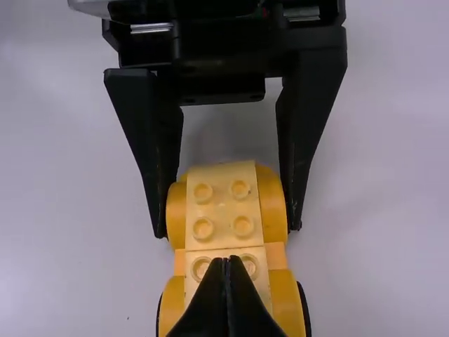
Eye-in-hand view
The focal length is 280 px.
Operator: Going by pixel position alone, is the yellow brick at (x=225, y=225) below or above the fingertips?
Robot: above
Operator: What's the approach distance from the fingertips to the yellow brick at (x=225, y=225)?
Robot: 26 mm
